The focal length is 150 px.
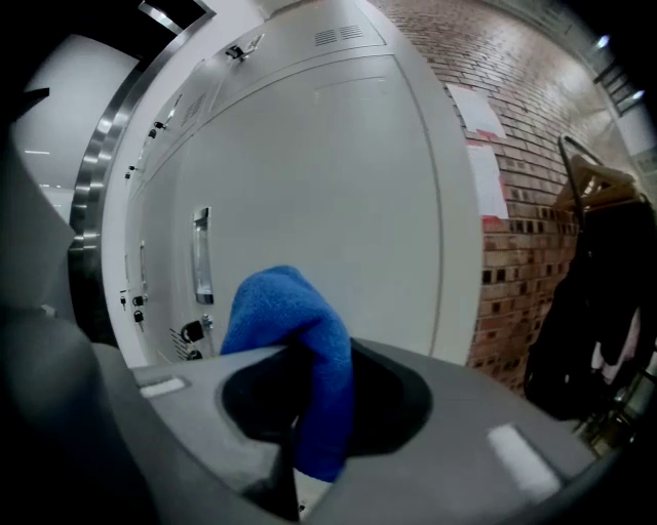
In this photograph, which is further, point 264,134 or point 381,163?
point 264,134

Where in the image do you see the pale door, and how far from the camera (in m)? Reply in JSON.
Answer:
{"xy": [338, 204], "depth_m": 0.105}

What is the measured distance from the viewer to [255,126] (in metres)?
0.12

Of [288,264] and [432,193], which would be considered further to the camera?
[288,264]

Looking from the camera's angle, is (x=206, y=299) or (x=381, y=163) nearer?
(x=381, y=163)

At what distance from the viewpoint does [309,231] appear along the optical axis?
4.40 inches

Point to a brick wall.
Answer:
[533,204]

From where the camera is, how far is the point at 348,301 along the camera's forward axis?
0.11 meters

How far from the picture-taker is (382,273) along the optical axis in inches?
3.94

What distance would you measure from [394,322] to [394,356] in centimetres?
3.3

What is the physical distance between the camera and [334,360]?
79 millimetres

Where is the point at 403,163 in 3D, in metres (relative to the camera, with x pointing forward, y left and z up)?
(0.090, -0.051, 0.067)

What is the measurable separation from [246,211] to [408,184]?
132 millimetres

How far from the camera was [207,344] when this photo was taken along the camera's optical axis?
0.16 m

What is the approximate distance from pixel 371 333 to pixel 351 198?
97mm

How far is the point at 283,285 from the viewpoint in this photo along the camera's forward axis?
0.303 ft

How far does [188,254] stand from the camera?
157 mm

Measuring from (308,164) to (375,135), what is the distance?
55 millimetres

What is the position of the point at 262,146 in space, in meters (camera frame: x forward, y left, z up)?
(0.120, 0.063, 0.109)

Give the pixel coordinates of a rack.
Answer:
(574, 184)

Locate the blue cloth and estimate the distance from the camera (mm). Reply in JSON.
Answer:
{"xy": [292, 337], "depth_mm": 84}
